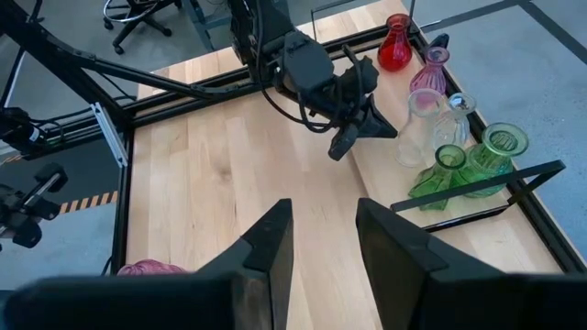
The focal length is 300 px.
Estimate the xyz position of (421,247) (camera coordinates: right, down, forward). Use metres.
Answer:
(0.030, 0.019, 0.068)

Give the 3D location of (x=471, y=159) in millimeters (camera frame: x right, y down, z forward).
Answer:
(248, -6, 405)

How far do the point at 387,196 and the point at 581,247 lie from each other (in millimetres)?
1179

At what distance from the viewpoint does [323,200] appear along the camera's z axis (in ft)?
1.83

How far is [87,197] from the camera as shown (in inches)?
65.55

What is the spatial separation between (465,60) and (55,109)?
270.2cm

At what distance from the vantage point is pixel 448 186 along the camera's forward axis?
1.348ft

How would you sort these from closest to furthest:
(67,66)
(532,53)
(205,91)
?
(67,66) → (205,91) → (532,53)

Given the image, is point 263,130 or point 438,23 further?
point 438,23

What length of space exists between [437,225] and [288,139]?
1.082ft

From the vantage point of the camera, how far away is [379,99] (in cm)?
59.8

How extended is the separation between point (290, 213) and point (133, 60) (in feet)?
8.46

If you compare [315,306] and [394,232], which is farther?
[315,306]

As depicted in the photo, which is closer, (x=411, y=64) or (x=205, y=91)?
(x=411, y=64)

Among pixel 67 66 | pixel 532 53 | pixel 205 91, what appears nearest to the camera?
pixel 67 66

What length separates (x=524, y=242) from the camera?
18.13 inches

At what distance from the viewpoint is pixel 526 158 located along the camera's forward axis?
134.6 cm

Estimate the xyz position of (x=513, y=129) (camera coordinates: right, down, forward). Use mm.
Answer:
(280, -43, 371)

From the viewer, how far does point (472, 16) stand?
1846 mm

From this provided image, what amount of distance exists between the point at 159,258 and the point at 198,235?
86 millimetres

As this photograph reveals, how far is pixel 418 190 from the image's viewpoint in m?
0.46

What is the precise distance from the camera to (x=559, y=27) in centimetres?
166.2

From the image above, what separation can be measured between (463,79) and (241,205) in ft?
5.16
